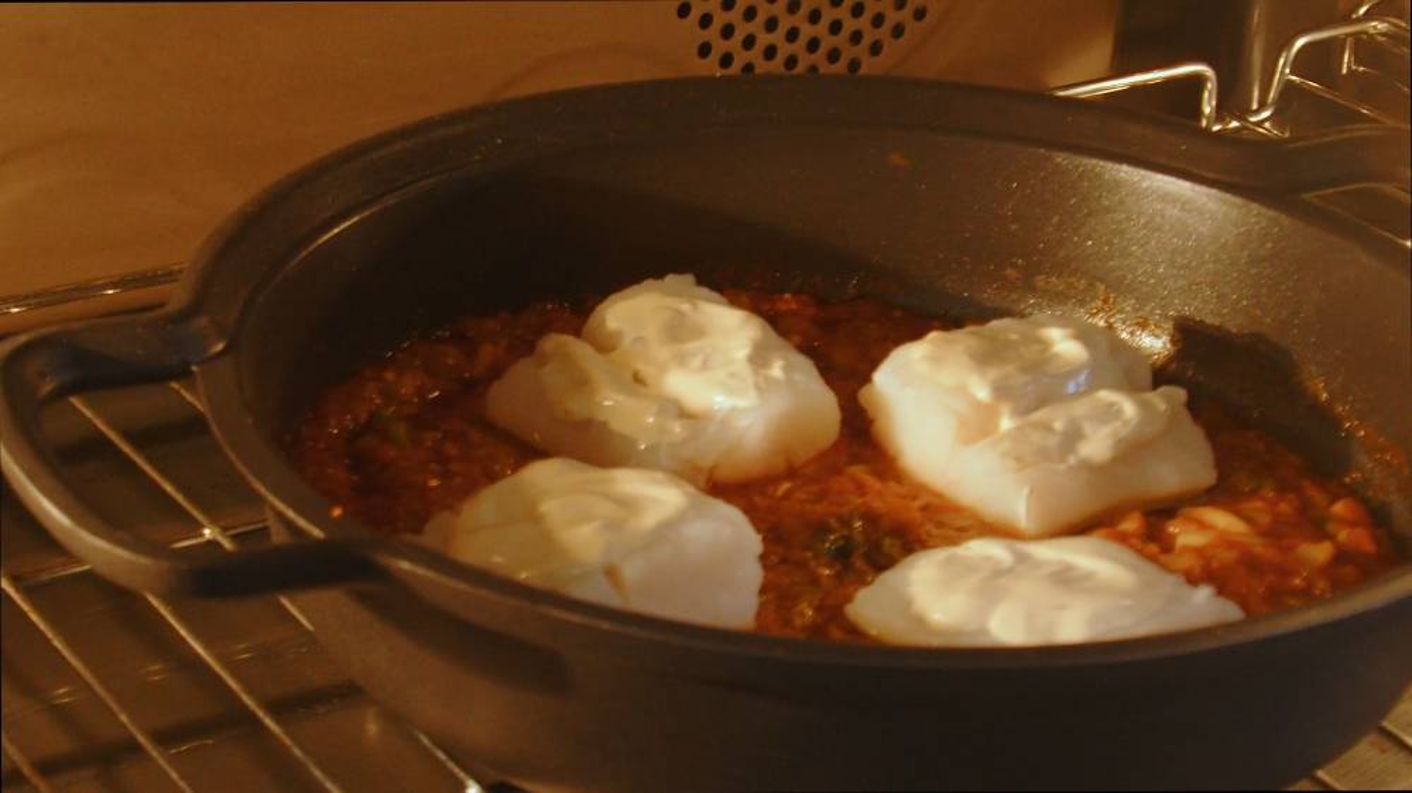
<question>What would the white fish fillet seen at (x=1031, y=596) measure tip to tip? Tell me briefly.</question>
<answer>The physical length of the white fish fillet seen at (x=1031, y=596) comes to roughly 0.080 m.</answer>
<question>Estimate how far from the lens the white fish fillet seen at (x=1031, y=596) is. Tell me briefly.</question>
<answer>The camera sees the white fish fillet seen at (x=1031, y=596) at a depth of 0.541 m.</answer>
